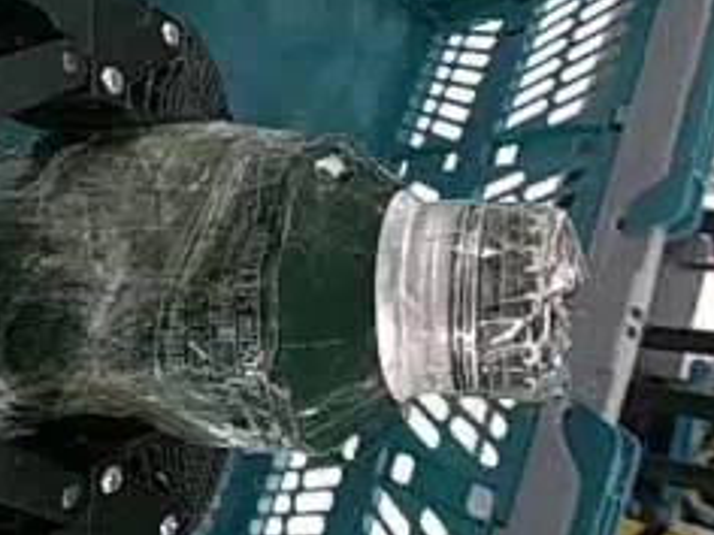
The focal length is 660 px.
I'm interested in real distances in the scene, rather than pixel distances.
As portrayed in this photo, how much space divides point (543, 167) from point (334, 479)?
194 mm

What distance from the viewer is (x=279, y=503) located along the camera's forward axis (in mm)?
382

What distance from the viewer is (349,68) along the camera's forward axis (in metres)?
0.445

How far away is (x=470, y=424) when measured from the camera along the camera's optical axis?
289 millimetres

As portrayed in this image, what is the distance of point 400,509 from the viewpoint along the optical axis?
302mm

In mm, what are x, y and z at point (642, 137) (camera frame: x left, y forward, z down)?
(-125, 272, -57)

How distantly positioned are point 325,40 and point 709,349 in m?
1.356

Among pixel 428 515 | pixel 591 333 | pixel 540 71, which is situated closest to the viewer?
pixel 591 333

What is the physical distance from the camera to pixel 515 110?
35.4 centimetres

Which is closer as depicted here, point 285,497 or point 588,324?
point 588,324

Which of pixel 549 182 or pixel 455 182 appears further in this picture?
pixel 455 182

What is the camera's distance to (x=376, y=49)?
17.91 inches

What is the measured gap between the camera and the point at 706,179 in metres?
0.250

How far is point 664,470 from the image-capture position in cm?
137.0

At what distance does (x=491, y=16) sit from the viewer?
0.414 metres

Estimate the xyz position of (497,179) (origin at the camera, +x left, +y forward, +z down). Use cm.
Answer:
(-7.5, 34.3, -4.7)

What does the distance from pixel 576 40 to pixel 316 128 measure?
0.573 ft

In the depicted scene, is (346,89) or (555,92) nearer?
(555,92)

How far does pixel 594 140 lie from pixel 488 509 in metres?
0.178

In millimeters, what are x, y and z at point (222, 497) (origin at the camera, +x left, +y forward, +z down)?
(76, 401, 135)

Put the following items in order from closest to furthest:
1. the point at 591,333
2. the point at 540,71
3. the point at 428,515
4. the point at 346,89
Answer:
the point at 591,333, the point at 428,515, the point at 540,71, the point at 346,89

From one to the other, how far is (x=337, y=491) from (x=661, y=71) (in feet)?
0.852

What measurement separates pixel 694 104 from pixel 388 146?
0.234m
